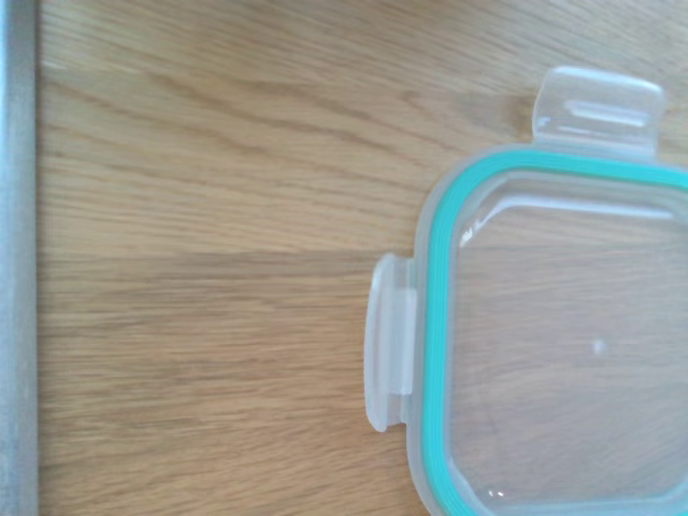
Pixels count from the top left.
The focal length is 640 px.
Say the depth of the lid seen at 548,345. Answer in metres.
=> Roughly 0.21 metres.
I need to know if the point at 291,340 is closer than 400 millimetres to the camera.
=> yes
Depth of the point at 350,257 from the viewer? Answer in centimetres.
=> 20 centimetres or so.
